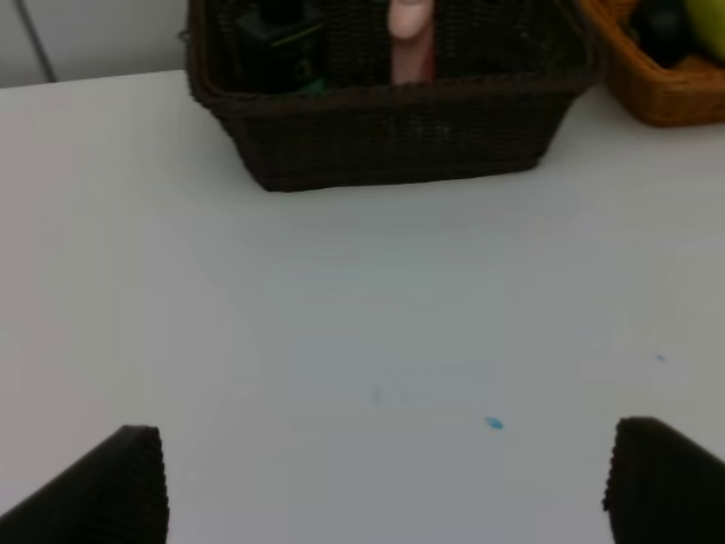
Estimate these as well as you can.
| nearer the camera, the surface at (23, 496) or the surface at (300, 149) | The surface at (23, 496). |
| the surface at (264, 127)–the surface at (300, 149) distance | 0.035 meters. |
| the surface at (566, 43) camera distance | 0.525 meters. |
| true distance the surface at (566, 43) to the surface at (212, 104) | 0.270 meters. |
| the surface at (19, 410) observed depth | 0.423 meters. |
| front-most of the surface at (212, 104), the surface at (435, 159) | The surface at (212, 104). |
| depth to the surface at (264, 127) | 0.474 meters. |
